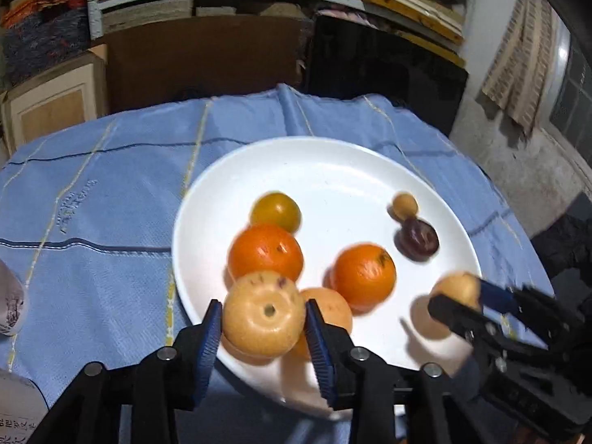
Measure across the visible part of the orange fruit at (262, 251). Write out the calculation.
True size ≈ 4.2 cm
Edges: (229, 251), (301, 253)
Apparent size = √((301 − 229)² + (253 − 251)²) = 72 px
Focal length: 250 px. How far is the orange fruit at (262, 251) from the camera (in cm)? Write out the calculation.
Distance from the camera = focal length × true size ÷ apparent size = 250 × 4.2 ÷ 72 = 14.6 cm
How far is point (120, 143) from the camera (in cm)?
28.5
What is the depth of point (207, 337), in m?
0.088
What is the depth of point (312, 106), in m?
0.366
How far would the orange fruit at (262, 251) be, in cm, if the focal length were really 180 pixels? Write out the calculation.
Distance from the camera = focal length × true size ÷ apparent size = 180 × 4.2 ÷ 72 = 10.5 cm
